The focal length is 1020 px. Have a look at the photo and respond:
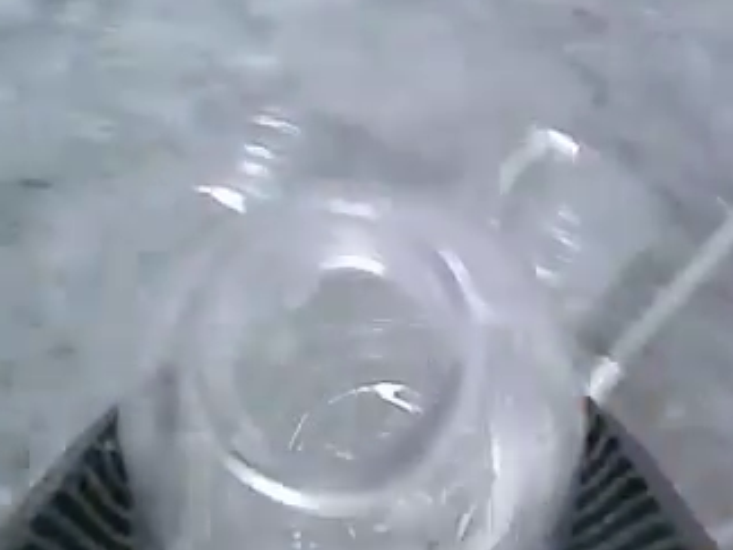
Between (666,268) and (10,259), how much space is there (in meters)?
0.165

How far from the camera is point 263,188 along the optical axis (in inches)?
10.05

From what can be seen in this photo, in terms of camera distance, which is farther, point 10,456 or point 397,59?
point 397,59

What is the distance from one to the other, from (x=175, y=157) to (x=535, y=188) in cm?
9.4

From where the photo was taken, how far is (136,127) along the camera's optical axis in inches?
10.01

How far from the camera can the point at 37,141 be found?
0.248m

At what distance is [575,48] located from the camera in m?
0.290

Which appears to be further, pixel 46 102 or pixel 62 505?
pixel 46 102

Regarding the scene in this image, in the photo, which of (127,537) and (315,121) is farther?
(315,121)

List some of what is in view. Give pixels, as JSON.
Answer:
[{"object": "bottle", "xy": [358, 433]}]

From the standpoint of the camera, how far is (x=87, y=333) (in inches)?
9.22

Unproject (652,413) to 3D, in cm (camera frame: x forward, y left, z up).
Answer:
(25.4, -7.2, -3.5)

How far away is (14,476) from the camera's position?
0.221m

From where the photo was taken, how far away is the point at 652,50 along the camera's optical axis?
29.5cm

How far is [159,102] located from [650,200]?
0.437ft

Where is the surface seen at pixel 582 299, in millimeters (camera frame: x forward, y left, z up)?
(262, -56, -6)

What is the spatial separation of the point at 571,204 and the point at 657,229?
0.025 m

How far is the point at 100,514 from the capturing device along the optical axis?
105 mm
